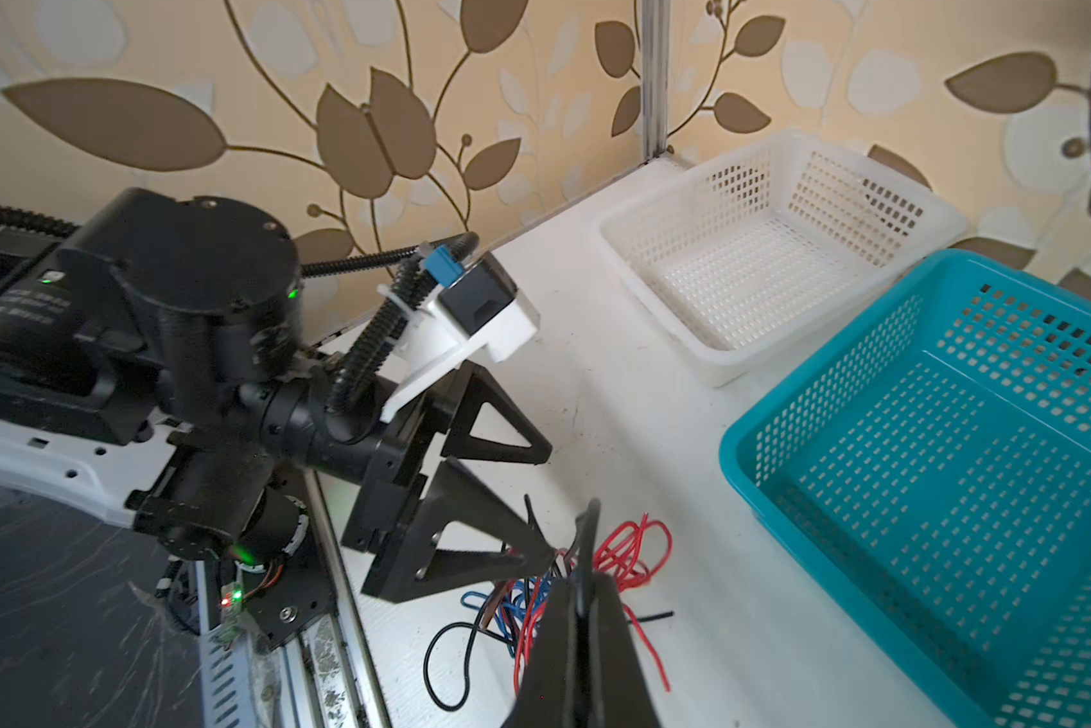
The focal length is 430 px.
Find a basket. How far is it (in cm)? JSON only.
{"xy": [957, 464], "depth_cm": 41.0}
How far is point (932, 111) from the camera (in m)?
0.456
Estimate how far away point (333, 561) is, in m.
0.435
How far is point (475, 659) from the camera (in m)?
0.372
